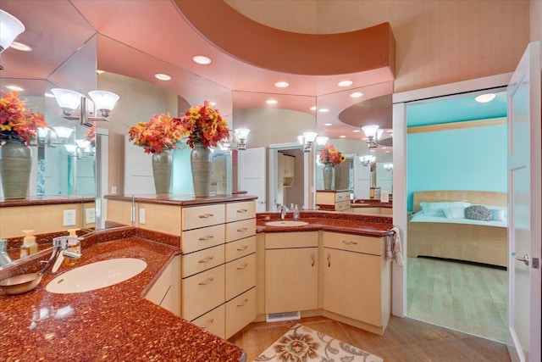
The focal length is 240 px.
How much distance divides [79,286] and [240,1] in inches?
106

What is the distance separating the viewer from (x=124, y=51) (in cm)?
191

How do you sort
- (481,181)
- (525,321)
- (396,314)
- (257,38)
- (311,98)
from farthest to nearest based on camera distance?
(481,181)
(311,98)
(396,314)
(257,38)
(525,321)

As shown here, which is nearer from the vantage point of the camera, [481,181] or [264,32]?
[264,32]

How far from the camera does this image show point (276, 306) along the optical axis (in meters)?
2.31

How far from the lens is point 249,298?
7.09 feet

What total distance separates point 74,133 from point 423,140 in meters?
5.87

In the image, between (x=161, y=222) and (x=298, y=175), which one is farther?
(x=298, y=175)

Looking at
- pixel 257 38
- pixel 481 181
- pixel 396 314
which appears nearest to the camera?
pixel 257 38

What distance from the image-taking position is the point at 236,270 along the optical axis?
6.66 ft

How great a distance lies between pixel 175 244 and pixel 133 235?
49 centimetres

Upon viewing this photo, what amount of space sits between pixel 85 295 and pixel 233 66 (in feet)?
6.38

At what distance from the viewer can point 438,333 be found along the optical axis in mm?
2172

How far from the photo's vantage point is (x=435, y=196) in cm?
509

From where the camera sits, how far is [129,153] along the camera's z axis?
2326 mm

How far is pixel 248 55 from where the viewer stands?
6.79 feet

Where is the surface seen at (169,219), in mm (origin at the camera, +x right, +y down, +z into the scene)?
(-691, 260, 1672)

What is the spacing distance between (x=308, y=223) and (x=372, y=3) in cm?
250

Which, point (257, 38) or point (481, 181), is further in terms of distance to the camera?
point (481, 181)

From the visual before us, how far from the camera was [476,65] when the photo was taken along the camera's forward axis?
2164 millimetres

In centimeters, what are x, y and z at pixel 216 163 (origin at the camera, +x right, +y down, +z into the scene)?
(-66, -21, 296)

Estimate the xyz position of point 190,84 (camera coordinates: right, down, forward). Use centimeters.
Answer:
(-81, -97, 246)

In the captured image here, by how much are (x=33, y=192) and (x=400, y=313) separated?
303cm
